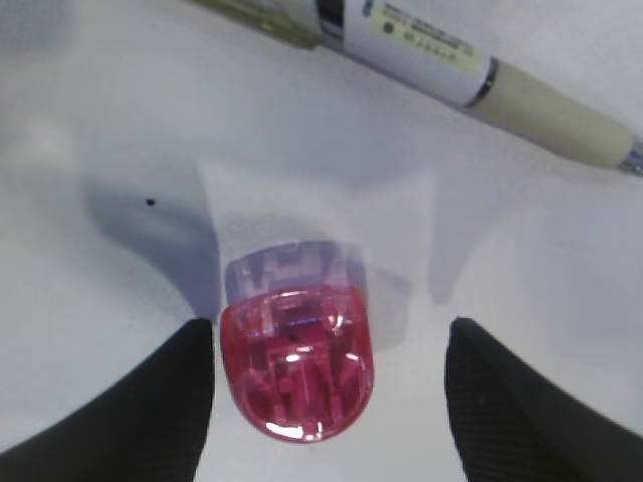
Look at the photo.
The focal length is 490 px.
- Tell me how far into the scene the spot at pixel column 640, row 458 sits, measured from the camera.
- 66 mm or so.
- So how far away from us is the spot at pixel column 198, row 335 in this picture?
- It's about 107 mm away.
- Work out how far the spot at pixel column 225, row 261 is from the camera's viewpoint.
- Its depth is about 126 mm.
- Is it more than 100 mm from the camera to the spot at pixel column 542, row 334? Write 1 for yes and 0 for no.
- 1
